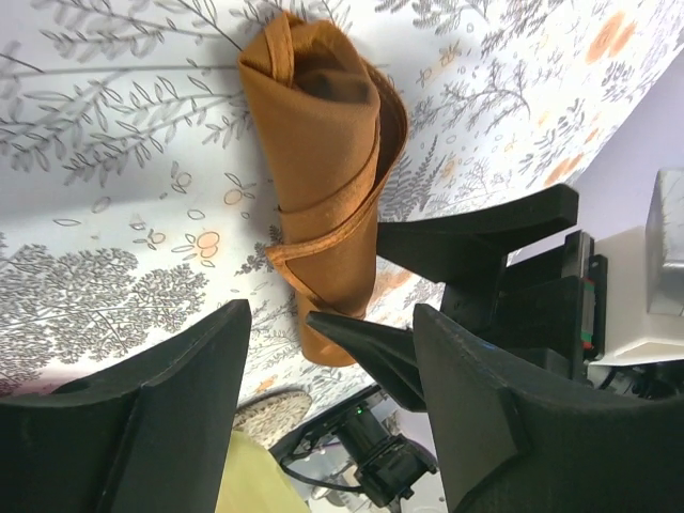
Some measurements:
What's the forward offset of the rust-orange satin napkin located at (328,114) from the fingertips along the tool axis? Approximately 39 millimeters.
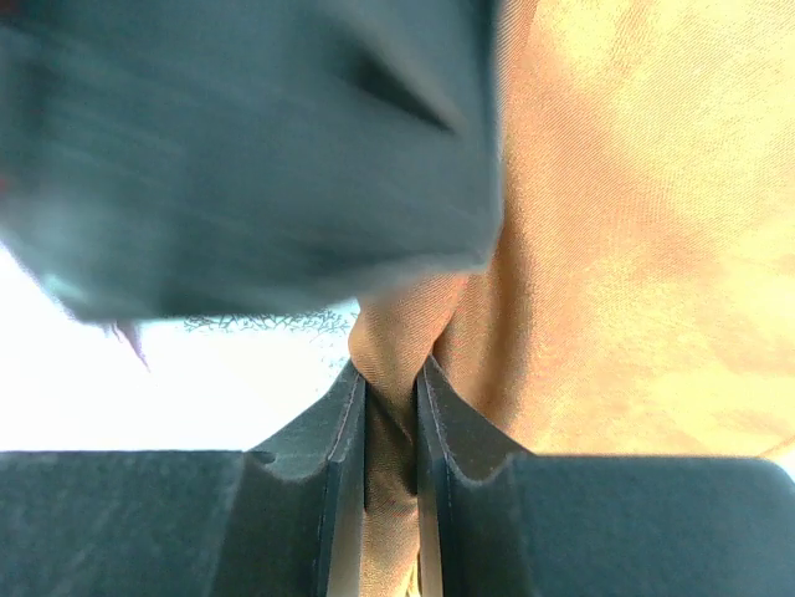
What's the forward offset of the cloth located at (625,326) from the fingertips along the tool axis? Approximately 18 millimeters.
